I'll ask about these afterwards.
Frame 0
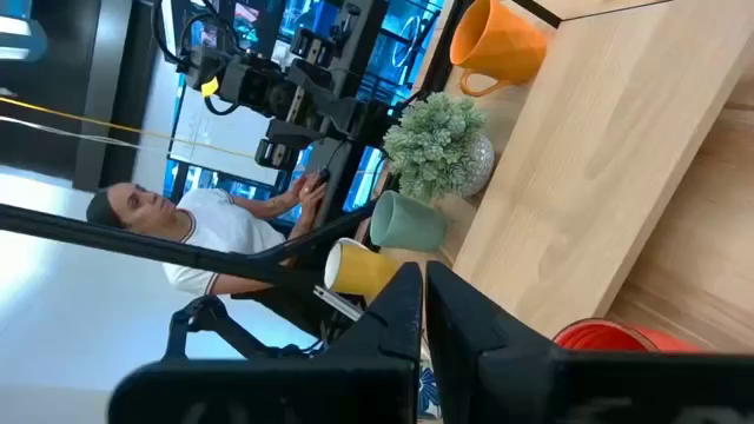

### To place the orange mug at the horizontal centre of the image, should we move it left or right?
left

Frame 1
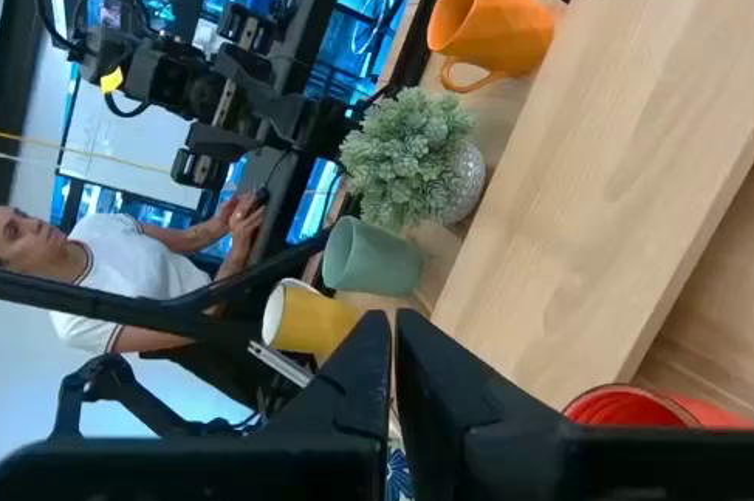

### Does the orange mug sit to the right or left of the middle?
right

